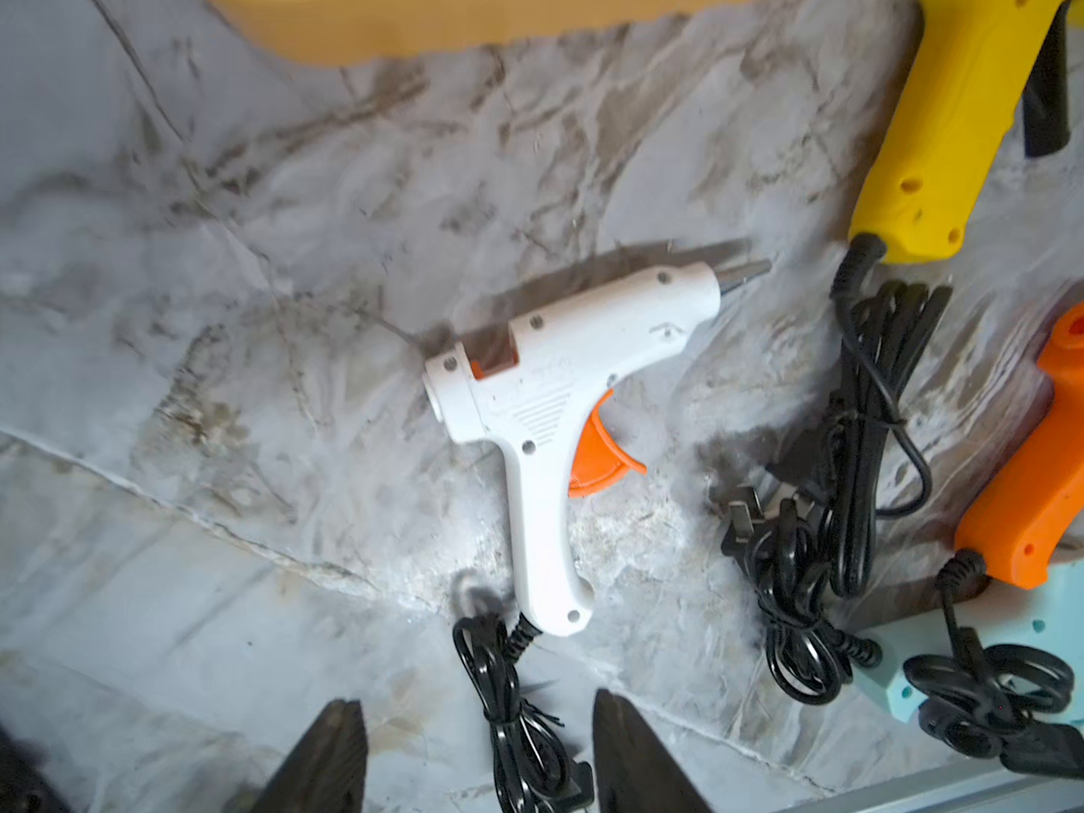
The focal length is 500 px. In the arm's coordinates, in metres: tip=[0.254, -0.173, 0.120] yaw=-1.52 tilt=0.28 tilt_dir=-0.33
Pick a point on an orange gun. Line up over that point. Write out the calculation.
Orange gun: at (1036, 500)
Going straight down, the gripper lands at: (452, 513)
Gap right in the image ≈ 0.230 m
Gap up in the image ≈ 0.004 m
Image right, in the arm's axes = (cos(yaw), sin(yaw)) = (cos(-1.52), sin(-1.52)) = (0.051, -0.999)
Image up, in the arm's axes = (-sin(yaw), cos(yaw)) = (0.999, 0.051)
Move = gap right * image right + gap up * image up = 0.230 * (0.051, -0.999) + 0.004 * (0.999, 0.051) = (0.016, -0.230) m
Target = tip + move = (0.254, -0.173) + (0.016, -0.230) = (0.270, -0.403) m
Distance to move = sqrt(0.016^2 + (-0.230)^2) = 0.231 m
Lined up already (within 0.02 m)? 0.231 >= 0.02, so no
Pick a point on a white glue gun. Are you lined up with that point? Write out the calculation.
White glue gun: at (626, 324)
Going straight down, the gripper lands at: (452, 513)
Gap right in the image ≈ 0.058 m
Gap up in the image ≈ 0.069 m
Image right, in the arm's axes = (cos(yaw), sin(yaw)) = (cos(-1.52), sin(-1.52)) = (0.051, -0.999)
Image up, in the arm's axes = (-sin(yaw), cos(yaw)) = (0.999, 0.051)
Move = gap right * image right + gap up * image up = 0.058 * (0.051, -0.999) + 0.069 * (0.999, 0.051) = (0.072, -0.054) m
Target = tip + move = (0.254, -0.173) + (0.072, -0.054) = (0.326, -0.227) m
Distance to move = sqrt(0.072^2 + (-0.054)^2) = 0.090 m
Lined up (within 0.02 m)? 0.090 >= 0.02, so no
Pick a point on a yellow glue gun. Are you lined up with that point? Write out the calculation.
Yellow glue gun: at (992, 45)
Going straight down, the gripper lands at: (452, 513)
Gap right in the image ≈ 0.168 m
Gap up in the image ≈ 0.148 m
Image right, in the arm's axes = (cos(yaw), sin(yaw)) = (cos(-1.52), sin(-1.52)) = (0.051, -0.999)
Image up, in the arm's axes = (-sin(yaw), cos(yaw)) = (0.999, 0.051)
Move = gap right * image right + gap up * image up = 0.168 * (0.051, -0.999) + 0.148 * (0.999, 0.051) = (0.156, -0.160) m
Target = tip + move = (0.254, -0.173) + (0.156, -0.160) = (0.410, -0.333) m
Distance to move = sqrt(0.156^2 + (-0.160)^2) = 0.223 m
Lined up (within 0.02 m)? 0.223 >= 0.02, so no
